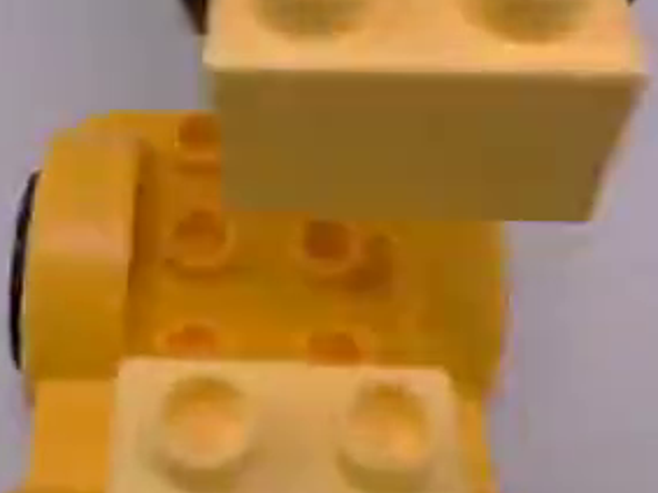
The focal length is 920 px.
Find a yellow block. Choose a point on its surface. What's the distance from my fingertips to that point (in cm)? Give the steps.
Where the fingertips would meet: at (267, 454), depth ≈ 9.5 cm
Yellow block: at (142, 266), depth ≈ 11.2 cm
Forward = object depth − fingertip depth = 11.2 − 9.5 = 1.7 cm
Right of the fingertips ≈ -1.5 cm
Down from the fingertips ≈ -1.7 cm
Distance = √(forward² + right² + down²) = √(1.7² + (-1.5)² + (-1.7)²) = 2.8 cm
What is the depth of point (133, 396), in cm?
8.2
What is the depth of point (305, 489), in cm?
7.7
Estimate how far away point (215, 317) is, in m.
0.108
